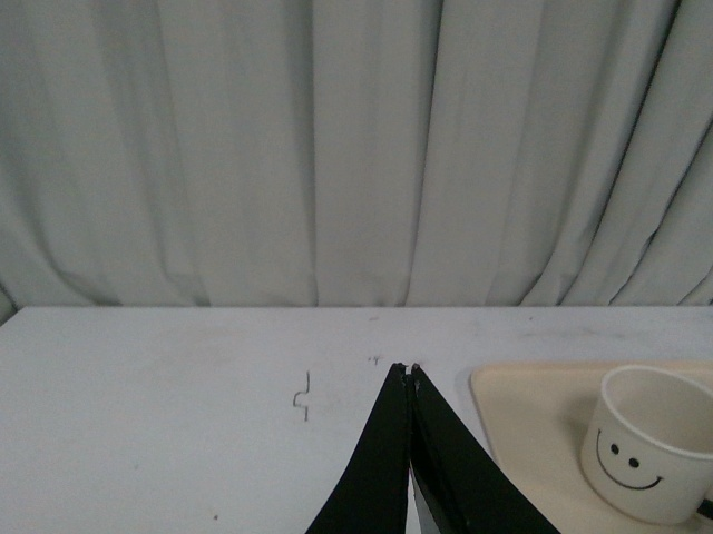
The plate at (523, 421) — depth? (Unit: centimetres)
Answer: 43.8 centimetres
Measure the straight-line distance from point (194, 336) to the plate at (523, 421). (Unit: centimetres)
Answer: 38.6 centimetres
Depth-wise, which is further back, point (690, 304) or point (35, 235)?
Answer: Point (690, 304)
